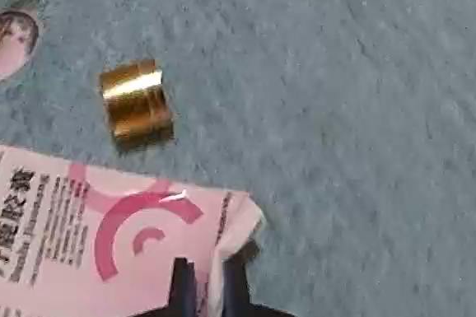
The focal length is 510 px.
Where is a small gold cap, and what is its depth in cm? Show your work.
Location: (137, 103)
Endpoints: (105, 112), (165, 97)
Size in the image = sqrt((165 - 105)**2 + (112 - 97)**2) = 62 px
Actual size ~ 1.8 cm
Distance from the camera = focal length * actual size / size in the image = 510 * 1.8 / 62 = 14.8 cm
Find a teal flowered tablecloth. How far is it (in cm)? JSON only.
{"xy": [373, 9], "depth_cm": 17.5}
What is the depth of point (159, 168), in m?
0.149
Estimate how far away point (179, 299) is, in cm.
10.4
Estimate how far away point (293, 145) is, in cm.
15.0
